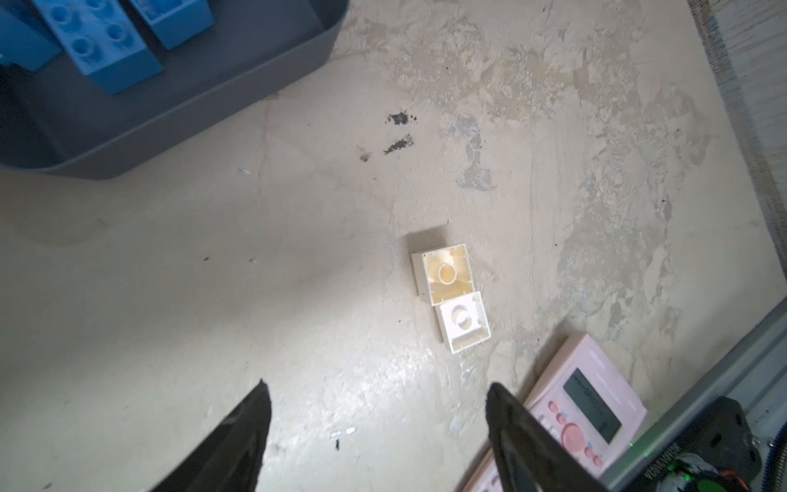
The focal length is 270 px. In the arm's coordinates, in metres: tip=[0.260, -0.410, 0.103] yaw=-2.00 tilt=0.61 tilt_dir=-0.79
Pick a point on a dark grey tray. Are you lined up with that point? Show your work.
Dark grey tray: at (72, 130)
Where the gripper would land if lowered vertically: (342, 334)
Gap right in the image ≈ -0.148 m
Gap up in the image ≈ 0.110 m
Image right, in the arm's axes = (cos(yaw), sin(yaw)) = (cos(-2.00), sin(-2.00)) = (-0.416, -0.909)
Image up, in the arm's axes = (-sin(yaw), cos(yaw)) = (0.909, -0.416)
Move = gap right × image right + gap up × image up = -0.148 × (-0.416, -0.909) + 0.110 × (0.909, -0.416) = (0.162, 0.089) m
Goal = tip + move = (0.260, -0.410) + (0.162, 0.089) = (0.422, -0.321) m
Distance to move = √(0.162² + 0.089²) = 0.185 m
Lined up (within 0.02 m)? 0.185 ≥ 0.02, so no
